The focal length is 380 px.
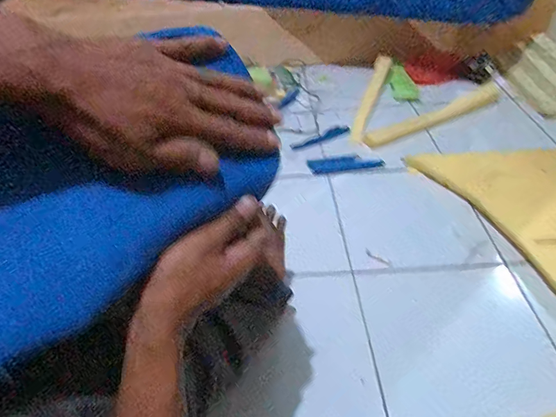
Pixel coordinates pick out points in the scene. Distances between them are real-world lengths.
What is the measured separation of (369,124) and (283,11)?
1.674 ft

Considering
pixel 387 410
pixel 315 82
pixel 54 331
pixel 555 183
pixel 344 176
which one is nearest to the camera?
pixel 54 331

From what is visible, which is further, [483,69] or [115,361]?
[483,69]

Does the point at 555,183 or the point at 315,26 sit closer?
the point at 555,183

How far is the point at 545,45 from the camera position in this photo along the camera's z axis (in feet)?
3.81

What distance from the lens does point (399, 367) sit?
2.131 feet

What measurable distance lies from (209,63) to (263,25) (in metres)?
1.10

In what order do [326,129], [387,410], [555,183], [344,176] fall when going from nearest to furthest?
1. [387,410]
2. [555,183]
3. [344,176]
4. [326,129]

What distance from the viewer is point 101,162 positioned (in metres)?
0.26

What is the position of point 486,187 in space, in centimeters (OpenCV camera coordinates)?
(44.4, -4.5, 85.1)

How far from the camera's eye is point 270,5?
1275mm

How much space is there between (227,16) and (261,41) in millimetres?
141

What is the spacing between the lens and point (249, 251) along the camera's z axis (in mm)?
334

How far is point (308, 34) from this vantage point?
1322 millimetres

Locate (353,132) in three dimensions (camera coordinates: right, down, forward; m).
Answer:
(0.208, -0.211, 1.085)

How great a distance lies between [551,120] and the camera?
108.5 centimetres

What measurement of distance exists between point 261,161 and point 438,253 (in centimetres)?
58.8

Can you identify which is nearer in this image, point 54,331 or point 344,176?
point 54,331

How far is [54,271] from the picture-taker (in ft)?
0.90

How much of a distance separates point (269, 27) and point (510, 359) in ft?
3.83

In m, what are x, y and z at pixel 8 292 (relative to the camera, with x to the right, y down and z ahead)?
(-0.196, 0.060, 0.260)

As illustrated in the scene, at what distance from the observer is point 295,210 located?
89.0 centimetres

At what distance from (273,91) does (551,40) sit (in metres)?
0.80
